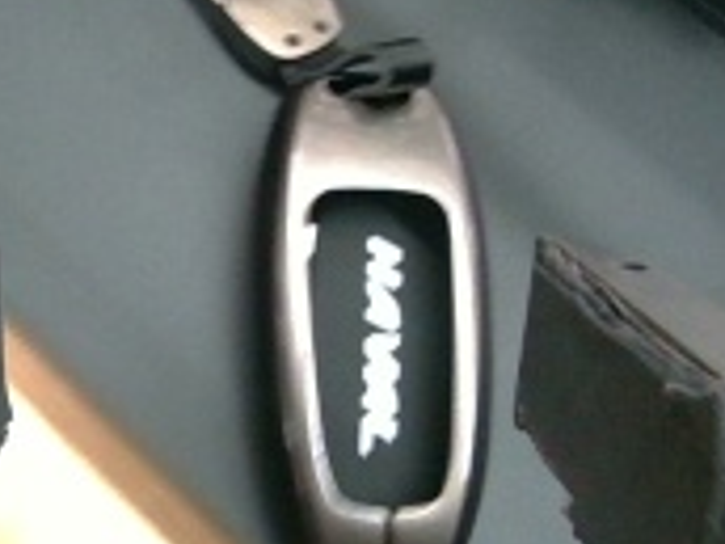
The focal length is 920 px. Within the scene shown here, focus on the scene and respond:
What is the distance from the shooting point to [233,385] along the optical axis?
0.530ft

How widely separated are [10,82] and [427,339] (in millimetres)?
91

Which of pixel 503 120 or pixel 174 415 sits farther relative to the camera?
pixel 503 120

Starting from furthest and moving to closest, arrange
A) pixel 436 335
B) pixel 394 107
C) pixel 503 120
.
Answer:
pixel 503 120 → pixel 394 107 → pixel 436 335

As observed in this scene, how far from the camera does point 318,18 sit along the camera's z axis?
17.6 centimetres

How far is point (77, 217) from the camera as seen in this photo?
161 mm

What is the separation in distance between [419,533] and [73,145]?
0.300 ft

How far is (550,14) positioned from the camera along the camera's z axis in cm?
19.9

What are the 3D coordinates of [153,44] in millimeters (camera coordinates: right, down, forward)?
(-41, -45, 174)

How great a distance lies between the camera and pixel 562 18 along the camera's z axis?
0.654ft

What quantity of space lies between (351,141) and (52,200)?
5.5 centimetres

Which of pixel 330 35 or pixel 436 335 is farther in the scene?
pixel 330 35

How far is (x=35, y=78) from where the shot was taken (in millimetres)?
165

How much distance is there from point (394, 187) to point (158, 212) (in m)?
0.044

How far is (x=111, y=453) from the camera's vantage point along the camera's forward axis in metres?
0.152

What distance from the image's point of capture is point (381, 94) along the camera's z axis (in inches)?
6.46

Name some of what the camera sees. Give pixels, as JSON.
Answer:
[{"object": "key fob", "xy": [377, 322]}]

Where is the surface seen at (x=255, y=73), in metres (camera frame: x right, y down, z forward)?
(-0.021, -0.039, 0.177)
